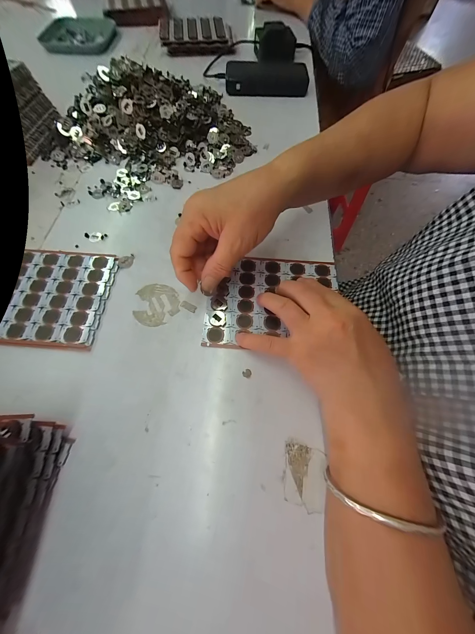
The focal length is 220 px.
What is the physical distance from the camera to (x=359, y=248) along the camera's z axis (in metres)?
1.217

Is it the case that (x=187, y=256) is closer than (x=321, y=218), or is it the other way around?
(x=187, y=256)

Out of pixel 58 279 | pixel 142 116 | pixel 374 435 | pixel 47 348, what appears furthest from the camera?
pixel 142 116

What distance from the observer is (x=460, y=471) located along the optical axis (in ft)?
0.442

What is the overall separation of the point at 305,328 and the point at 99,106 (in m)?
0.434

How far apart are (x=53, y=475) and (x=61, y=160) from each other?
0.415 m

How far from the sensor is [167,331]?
0.234 meters

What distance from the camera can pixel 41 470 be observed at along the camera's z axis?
0.562ft

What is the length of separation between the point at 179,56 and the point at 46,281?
0.567 m

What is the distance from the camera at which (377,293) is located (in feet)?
0.833

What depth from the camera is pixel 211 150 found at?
1.106ft

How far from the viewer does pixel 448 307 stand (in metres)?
0.168

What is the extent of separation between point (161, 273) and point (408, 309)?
0.262 metres

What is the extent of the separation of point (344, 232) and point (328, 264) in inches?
44.49

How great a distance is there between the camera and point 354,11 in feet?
1.439

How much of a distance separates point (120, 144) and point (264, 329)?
14.13 inches

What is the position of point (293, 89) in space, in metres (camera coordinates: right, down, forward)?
(0.107, -0.431, 0.408)

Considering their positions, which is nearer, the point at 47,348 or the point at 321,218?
the point at 47,348

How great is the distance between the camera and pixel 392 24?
452 millimetres

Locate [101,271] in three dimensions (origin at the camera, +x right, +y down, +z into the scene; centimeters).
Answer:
(-16.1, -5.4, 25.4)

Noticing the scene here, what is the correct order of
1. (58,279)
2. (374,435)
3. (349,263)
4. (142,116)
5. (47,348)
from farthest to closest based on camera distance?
(349,263) > (142,116) > (58,279) > (47,348) > (374,435)

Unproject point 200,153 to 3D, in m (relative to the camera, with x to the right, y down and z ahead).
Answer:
(-0.058, -0.253, 0.332)

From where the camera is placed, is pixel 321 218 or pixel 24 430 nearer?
pixel 24 430
